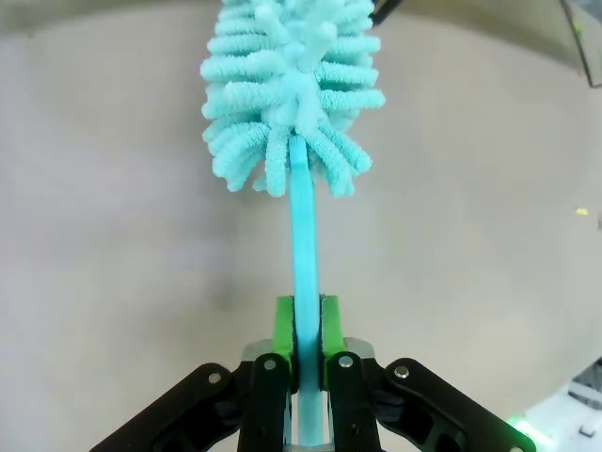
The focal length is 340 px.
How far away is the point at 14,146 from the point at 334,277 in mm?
265

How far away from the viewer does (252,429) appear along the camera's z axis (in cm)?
7.9

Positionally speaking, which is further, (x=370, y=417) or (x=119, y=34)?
(x=119, y=34)

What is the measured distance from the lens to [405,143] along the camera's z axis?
0.262 metres

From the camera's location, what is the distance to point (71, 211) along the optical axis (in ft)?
0.652

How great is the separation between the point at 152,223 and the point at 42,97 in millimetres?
136

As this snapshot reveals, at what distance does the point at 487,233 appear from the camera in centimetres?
28.6

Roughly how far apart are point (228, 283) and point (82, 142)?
14.5cm

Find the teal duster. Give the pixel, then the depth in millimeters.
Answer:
(291, 104), 111 millimeters

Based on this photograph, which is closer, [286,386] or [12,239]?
[286,386]

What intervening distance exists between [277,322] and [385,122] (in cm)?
19.2

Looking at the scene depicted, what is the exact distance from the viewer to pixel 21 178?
0.186 metres

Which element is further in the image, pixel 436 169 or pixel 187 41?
pixel 436 169

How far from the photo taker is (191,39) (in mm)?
217

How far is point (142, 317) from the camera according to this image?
0.700ft

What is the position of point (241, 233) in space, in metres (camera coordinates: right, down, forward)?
(-0.042, 0.001, 0.230)

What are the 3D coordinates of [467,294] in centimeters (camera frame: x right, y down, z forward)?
(15.0, 5.7, 28.2)

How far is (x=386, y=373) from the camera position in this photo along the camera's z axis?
0.321 ft
